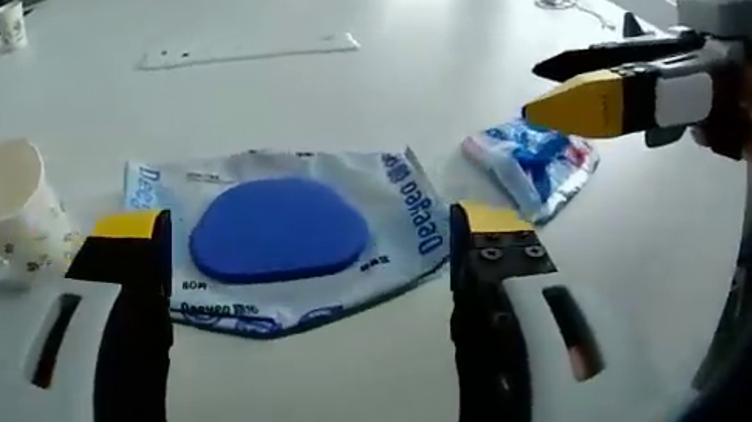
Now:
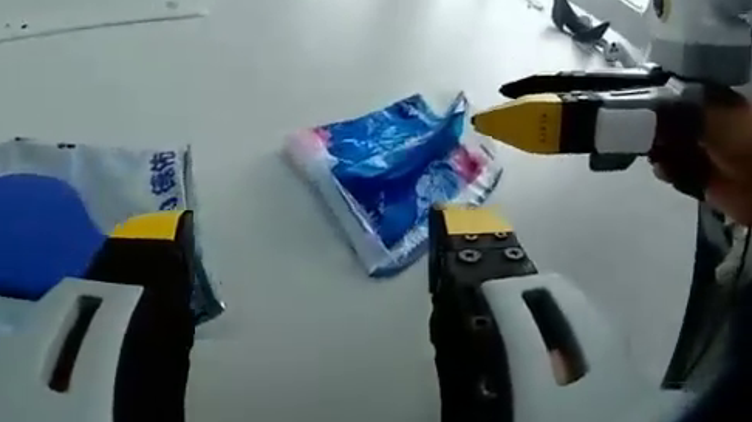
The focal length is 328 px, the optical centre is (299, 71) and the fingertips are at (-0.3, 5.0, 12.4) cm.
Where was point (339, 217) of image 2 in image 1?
[514, 196]
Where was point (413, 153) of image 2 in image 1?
[546, 145]
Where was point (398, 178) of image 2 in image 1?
[540, 163]
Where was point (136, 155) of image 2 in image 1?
[367, 156]
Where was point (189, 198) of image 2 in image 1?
[425, 183]
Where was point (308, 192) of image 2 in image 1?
[487, 179]
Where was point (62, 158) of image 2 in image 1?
[303, 164]
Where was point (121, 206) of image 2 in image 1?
[371, 194]
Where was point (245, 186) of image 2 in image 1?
[445, 176]
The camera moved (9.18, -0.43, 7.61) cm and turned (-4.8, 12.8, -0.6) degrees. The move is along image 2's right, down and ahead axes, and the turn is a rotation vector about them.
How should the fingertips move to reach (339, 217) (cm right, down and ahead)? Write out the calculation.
Same point in image 1: (514, 196)
Lens distortion: too large to triangulate
Depth by eye ≈ 16.7 cm
Right of the camera ≈ 2.2 cm
Down from the camera ≈ 8.1 cm
Offset = (right, down, depth) − fingertips = (2.2, 8.1, 16.7) − (-0.3, 5.0, 12.4) = (2.5, 3.1, 4.3) cm
Would the fingertips close on that exact spot? no
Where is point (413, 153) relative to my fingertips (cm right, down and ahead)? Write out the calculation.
Same point in image 1: (546, 145)
Lens distortion: too large to triangulate
Depth by eye ≈ 19.1 cm
Right of the camera ≈ 7.1 cm
Down from the camera ≈ 5.1 cm
Offset = (right, down, depth) − fingertips = (7.1, 5.1, 19.1) − (-0.3, 5.0, 12.4) = (7.4, 0.1, 6.7) cm
Would the fingertips close on that exact spot? no
